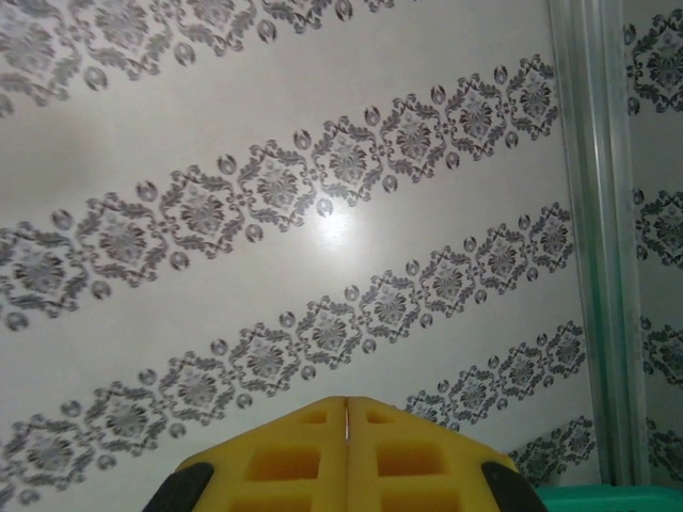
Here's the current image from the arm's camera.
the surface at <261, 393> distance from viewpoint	0.363 m
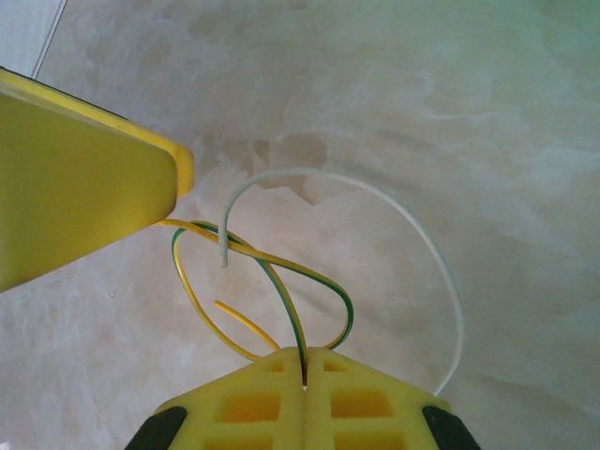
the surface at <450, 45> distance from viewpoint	0.125 m
